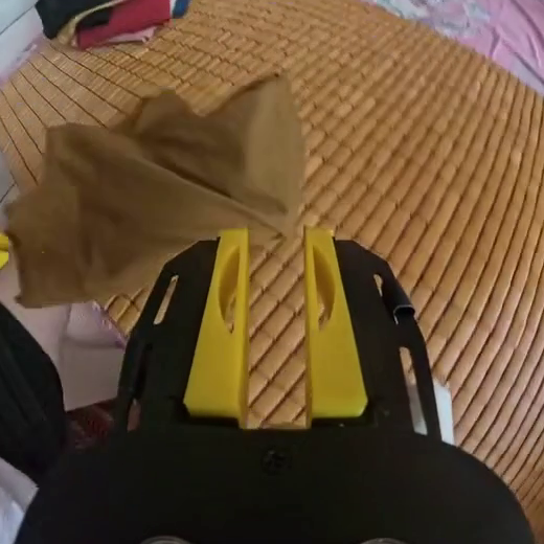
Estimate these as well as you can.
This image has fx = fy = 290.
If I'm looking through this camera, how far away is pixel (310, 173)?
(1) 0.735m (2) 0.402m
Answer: (2)
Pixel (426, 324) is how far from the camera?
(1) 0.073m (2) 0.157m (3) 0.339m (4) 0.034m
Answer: (3)
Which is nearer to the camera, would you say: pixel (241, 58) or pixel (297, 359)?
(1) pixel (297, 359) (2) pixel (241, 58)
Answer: (1)
